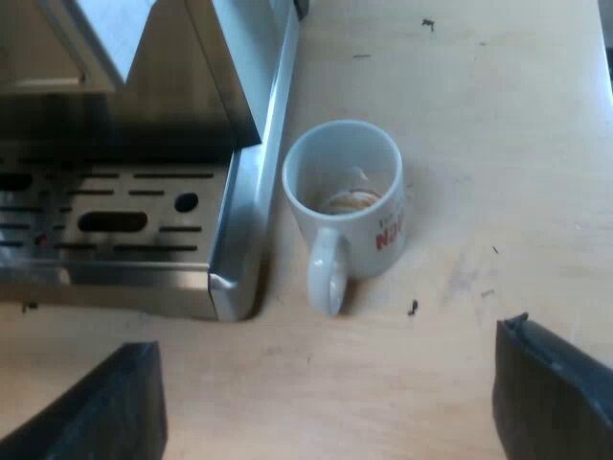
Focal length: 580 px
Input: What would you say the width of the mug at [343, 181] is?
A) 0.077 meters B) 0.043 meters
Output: A)
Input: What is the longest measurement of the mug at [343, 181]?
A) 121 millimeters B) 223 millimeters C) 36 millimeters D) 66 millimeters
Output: A)
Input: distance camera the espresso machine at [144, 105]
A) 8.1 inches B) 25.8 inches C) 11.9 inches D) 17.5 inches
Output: D)
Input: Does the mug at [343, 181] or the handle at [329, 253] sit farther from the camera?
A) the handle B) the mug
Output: B)
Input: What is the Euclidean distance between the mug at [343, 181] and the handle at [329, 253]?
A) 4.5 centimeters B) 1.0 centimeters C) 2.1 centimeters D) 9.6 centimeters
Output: D)
